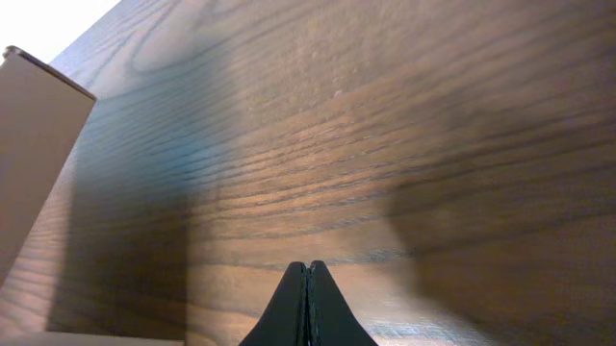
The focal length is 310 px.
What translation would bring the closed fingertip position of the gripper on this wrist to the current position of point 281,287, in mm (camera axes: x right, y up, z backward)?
(-6, 6, 18)

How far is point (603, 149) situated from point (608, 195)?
1.5 centimetres

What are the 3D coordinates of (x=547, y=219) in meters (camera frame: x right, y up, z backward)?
(0.083, -0.016, -0.106)

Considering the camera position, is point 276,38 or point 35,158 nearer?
point 35,158

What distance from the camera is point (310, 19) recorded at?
0.185 m

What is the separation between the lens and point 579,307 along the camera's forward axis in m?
0.097

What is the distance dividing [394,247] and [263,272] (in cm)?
7.1

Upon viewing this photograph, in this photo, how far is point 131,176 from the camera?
25.4cm

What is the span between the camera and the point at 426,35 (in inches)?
5.67

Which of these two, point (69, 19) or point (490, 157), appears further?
point (69, 19)

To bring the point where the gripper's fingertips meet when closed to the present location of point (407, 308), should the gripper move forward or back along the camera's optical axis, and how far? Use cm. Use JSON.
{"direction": "forward", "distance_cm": 2.9}

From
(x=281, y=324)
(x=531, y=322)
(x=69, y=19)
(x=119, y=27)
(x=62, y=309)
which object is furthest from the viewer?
(x=69, y=19)

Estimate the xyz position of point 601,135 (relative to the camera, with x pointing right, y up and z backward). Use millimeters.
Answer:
(99, 12, -103)

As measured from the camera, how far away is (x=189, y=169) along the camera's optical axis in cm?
21.6

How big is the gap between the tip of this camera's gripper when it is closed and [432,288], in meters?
0.057

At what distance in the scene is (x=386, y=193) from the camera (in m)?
0.139

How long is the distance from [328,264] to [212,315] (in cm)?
8.1

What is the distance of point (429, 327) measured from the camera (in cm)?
11.8

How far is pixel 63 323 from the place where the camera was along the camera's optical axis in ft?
0.865

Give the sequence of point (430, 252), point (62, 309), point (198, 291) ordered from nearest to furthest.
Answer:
point (430, 252) → point (198, 291) → point (62, 309)

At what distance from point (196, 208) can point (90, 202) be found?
14.7cm

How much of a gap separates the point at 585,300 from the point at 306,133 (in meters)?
0.128

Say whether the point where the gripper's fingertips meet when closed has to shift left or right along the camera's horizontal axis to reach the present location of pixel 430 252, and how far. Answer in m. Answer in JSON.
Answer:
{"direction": "right", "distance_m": 0.050}

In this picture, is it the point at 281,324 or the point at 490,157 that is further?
the point at 490,157

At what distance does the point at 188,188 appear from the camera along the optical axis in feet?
0.696

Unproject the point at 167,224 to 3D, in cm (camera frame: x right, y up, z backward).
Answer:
(-9.5, -3.7, -21.6)

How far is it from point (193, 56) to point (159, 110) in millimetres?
52
